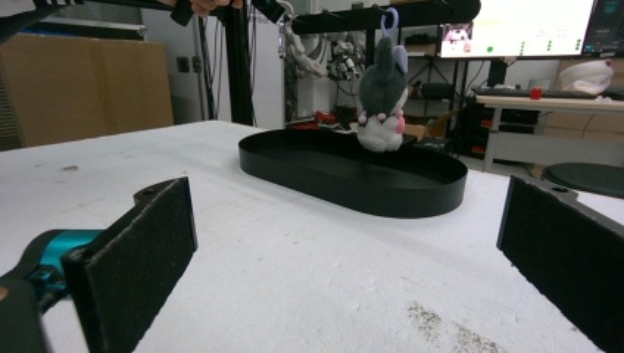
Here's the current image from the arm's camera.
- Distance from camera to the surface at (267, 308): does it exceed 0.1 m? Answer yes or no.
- yes
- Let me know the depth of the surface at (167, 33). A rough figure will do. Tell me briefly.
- I'd say 2.14 m.
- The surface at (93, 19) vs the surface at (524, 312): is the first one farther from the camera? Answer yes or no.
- yes
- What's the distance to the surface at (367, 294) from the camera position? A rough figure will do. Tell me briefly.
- Depth: 0.19 m.
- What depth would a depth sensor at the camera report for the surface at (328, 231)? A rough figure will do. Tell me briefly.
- Roughly 0.27 m.
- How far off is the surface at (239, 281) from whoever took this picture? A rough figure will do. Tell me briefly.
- 0.21 m.
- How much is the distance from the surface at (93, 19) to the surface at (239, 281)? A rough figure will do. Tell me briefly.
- Somewhere around 2.46 m.
